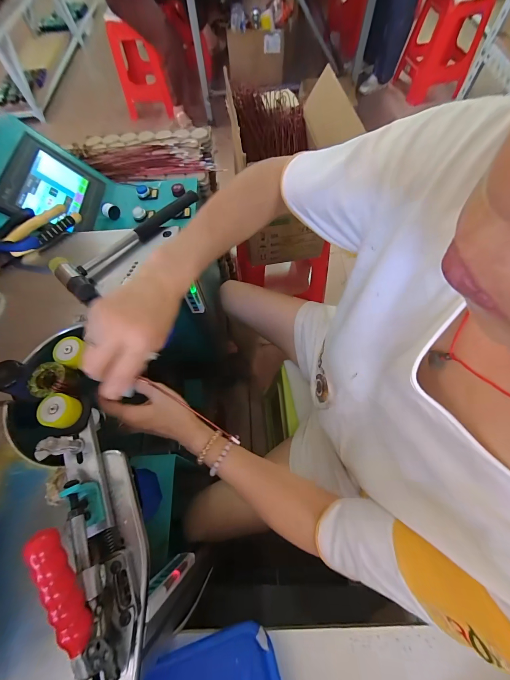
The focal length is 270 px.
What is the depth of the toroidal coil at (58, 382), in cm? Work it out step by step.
Edges: (28, 381), (81, 378)
Real size ≈ 6.3 cm
Size in the image = √((81 − 28)² + (381 − 378)²) = 53 px
Distance from the camera = focal length × real size ÷ size in the image = 270 × 6.3 ÷ 53 = 32.1 cm
